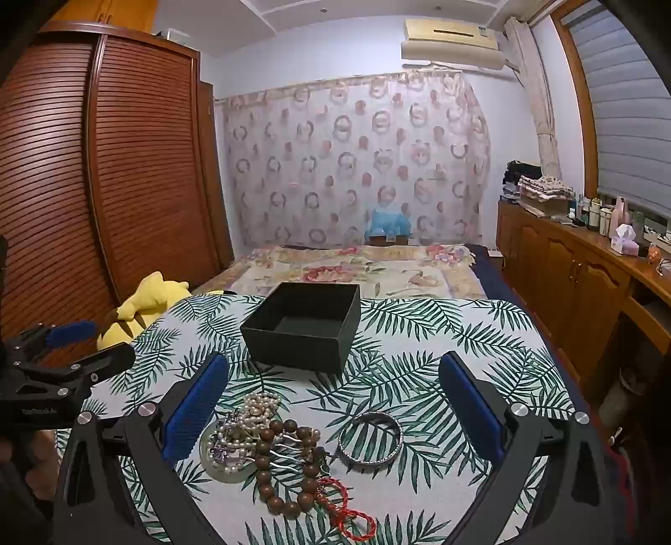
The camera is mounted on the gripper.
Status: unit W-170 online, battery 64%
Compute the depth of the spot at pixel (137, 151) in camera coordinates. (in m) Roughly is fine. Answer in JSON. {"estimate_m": 0.8}
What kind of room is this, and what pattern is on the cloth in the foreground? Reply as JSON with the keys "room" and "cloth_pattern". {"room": "bedroom", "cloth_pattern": "green leaves on white"}
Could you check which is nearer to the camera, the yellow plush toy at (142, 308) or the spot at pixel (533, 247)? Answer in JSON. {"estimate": "yellow plush toy at (142, 308)"}
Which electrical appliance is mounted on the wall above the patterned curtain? An air conditioner
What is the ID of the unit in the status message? W-170
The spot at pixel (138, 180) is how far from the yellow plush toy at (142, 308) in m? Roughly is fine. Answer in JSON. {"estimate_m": 0.6}
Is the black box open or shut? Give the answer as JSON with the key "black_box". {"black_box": "open"}
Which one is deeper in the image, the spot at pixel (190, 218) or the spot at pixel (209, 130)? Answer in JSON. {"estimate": "spot at pixel (209, 130)"}
